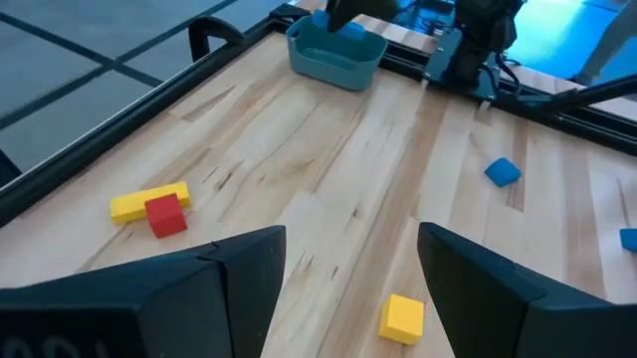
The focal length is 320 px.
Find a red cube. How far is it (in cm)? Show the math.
Position in the image: (166, 220)
Endpoints: (159, 198), (171, 234)
Apparent size = √((171 − 159)² + (234 − 198)²) = 38 px
Actual size ≈ 3.8 cm
Depth = focal length × actual size ÷ apparent size = 320 × 3.8 ÷ 38 = 32.0 cm
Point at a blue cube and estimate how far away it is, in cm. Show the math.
Position in the image: (503, 173)
Endpoints: (492, 163), (512, 182)
Apparent size = √((512 − 492)² + (182 − 163)²) = 28 px
Actual size ≈ 3.5 cm
Depth = focal length × actual size ÷ apparent size = 320 × 3.5 ÷ 28 = 40.0 cm
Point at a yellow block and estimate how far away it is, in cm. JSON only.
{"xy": [403, 309], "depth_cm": 27.9}
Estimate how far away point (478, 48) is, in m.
0.50
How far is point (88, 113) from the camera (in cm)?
160.0
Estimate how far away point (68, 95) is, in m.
1.67
